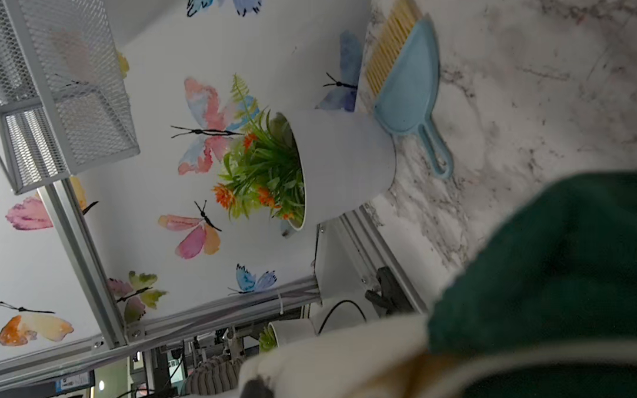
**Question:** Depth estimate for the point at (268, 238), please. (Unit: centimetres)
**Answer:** It's 71.3 cm away.

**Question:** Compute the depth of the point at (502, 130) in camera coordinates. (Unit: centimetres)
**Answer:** I'd say 30.3 cm.

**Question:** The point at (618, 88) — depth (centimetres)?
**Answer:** Somewhere near 22.6 cm.

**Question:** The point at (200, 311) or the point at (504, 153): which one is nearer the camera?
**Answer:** The point at (504, 153), by the look of it.

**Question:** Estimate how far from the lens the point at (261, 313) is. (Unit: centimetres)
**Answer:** Estimated at 77.3 cm.

